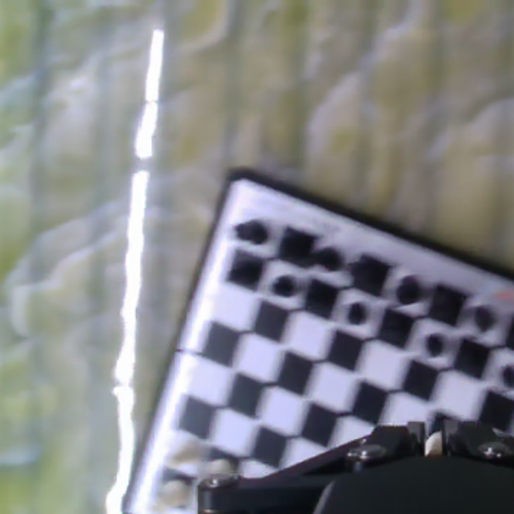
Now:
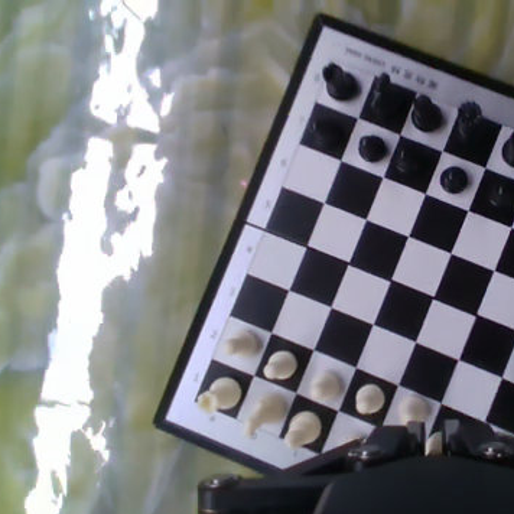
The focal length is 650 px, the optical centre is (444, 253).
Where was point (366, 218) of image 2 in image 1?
[280, 345]
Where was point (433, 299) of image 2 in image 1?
[340, 414]
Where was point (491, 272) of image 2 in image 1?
[393, 391]
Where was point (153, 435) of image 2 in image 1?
out of view
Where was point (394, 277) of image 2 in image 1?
[306, 396]
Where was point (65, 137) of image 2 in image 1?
[30, 267]
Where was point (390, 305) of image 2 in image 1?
[304, 419]
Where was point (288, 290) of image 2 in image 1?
[219, 407]
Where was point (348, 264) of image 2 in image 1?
[266, 385]
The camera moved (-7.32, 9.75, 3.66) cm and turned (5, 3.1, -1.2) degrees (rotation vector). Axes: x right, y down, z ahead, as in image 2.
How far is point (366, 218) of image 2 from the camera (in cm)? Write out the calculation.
In image 1: (280, 345)
Lens distortion: small
Without the rotation = (280, 345) rotated by (-5, -3.1, 1.2) degrees = (236, 402)
Shift in y = 402 - 218 = 184 px
Pixels from centre = 402 - 253 = 149 px
Depth = (focal length · move down - pixels from centre · move ahead) / shift = (650 · 9.75 - 149 · 3.66) / 184 = (6337.5 - 545.34) / 184 = 5792.16 / 184 = 31.5 cm
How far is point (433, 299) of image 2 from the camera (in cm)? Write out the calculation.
In image 1: (340, 414)
Lens distortion: small
Without the rotation = (340, 414) rotated by (-5, -3.1, 1.2) degrees = (296, 475)
Shift in y = 475 - 299 = 176 px
Pixels from centre = 475 - 253 = 222 px
Depth = (focal length · move down - pixels from centre · move ahead) / shift = (650 · 9.75 - 222 · 3.66) / 176 = (6337.5 - 812.52) / 176 = 5524.98 / 176 = 31.4 cm
